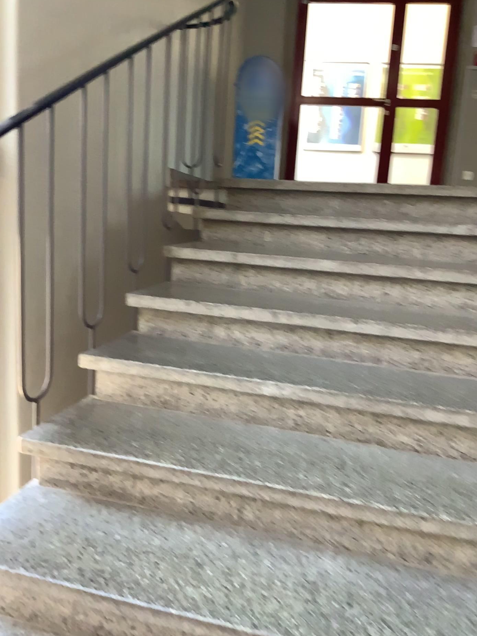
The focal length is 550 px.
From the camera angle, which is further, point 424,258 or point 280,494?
point 424,258

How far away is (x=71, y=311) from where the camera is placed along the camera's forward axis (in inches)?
87.6

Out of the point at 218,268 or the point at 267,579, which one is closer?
the point at 267,579

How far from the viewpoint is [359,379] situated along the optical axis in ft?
5.57

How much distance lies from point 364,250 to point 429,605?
1.46m

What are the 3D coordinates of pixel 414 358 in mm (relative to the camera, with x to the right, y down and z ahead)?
(578, 133, 1825)

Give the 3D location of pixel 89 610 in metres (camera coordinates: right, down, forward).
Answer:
(-0.33, 0.65, 1.24)

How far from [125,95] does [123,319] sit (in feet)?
3.81

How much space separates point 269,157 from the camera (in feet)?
15.4

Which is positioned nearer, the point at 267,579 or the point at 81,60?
the point at 267,579

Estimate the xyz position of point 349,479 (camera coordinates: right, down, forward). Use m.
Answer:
(0.29, 0.42, 1.43)

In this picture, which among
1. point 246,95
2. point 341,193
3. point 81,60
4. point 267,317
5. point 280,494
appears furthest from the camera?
point 246,95

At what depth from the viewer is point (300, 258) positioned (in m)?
2.27

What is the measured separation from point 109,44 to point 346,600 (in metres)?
2.42

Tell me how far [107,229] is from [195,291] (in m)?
0.64

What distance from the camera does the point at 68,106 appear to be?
2280mm

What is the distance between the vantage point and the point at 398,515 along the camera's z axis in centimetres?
129

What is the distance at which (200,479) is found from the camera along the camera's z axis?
1.45m

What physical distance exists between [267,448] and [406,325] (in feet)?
2.21

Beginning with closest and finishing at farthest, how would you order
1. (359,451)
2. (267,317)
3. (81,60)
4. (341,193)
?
(359,451)
(267,317)
(81,60)
(341,193)

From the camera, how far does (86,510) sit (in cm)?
151

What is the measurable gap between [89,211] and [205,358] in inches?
40.6

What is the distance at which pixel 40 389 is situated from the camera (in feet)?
6.78
